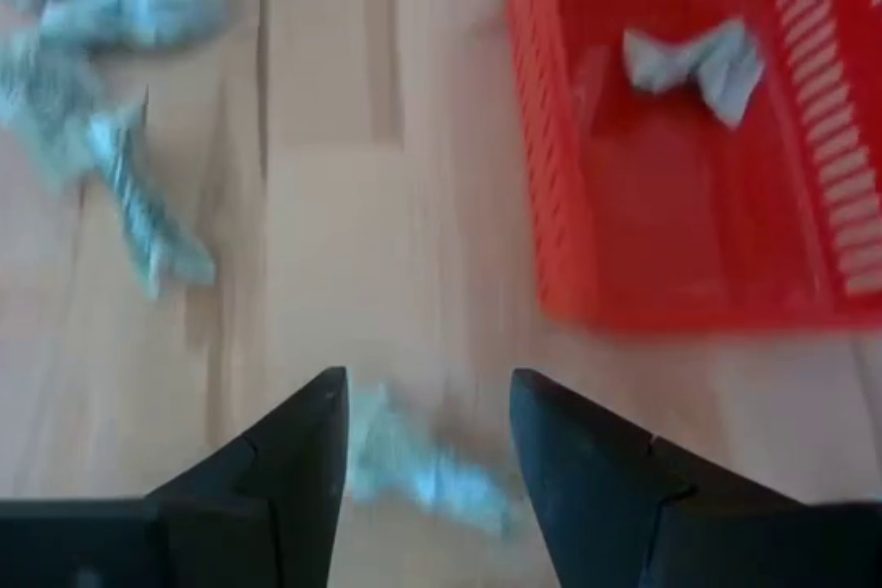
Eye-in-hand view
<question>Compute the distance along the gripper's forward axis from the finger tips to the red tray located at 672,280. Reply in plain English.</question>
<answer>The red tray located at 672,280 lies ahead of the gripper tips, along the gripper axis, by 0.054 m.</answer>
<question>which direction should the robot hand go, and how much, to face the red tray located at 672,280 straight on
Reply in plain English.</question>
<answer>Depth aside, aligning with the red tray located at 672,280 needs a move of 0.076 m right and 0.007 m up.</answer>
